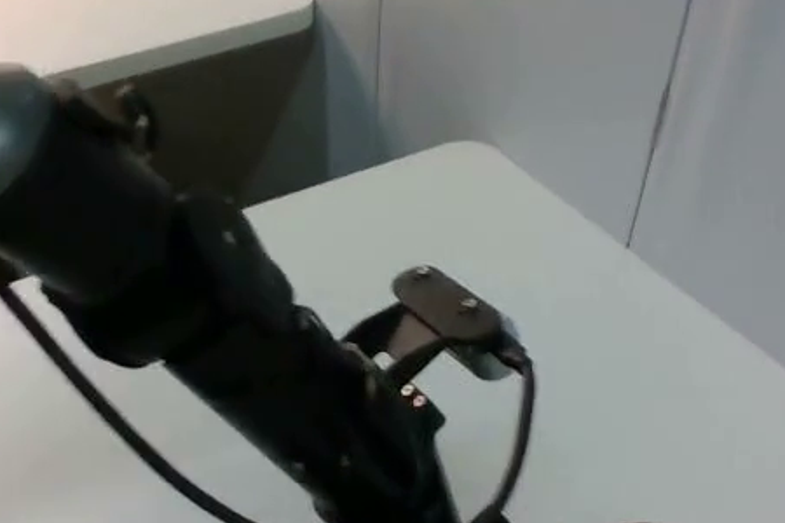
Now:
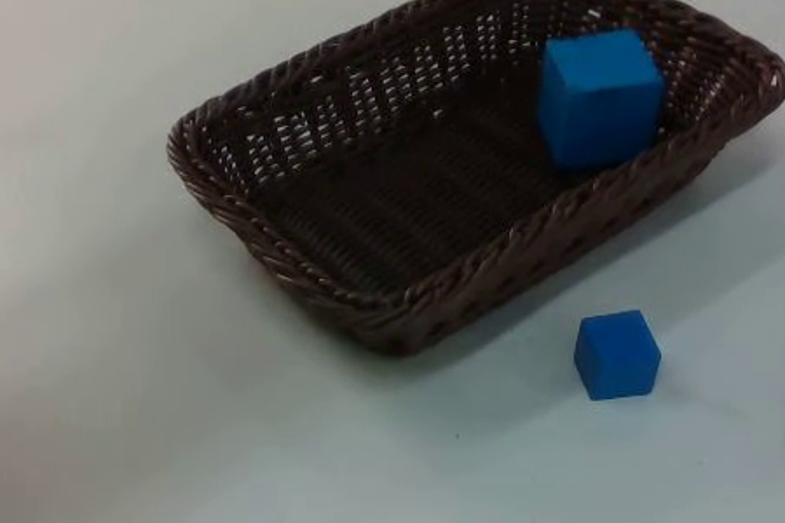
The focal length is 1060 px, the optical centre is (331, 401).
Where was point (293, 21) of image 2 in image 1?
hidden
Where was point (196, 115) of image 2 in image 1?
out of view
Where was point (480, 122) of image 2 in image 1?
out of view
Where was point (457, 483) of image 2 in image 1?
out of view
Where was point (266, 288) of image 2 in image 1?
out of view
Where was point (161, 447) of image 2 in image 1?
out of view
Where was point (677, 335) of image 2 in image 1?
out of view
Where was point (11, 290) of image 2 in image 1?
out of view
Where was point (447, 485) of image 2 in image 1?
out of view
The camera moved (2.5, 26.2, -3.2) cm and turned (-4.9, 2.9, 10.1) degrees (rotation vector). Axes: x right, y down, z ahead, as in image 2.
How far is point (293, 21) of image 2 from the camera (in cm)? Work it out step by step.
Match in image 1: hidden, so can't triangulate
Depth ≈ 75.2 cm
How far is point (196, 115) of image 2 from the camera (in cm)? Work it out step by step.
Match in image 1: out of view, so can't triangulate
Depth ≈ 56.7 cm
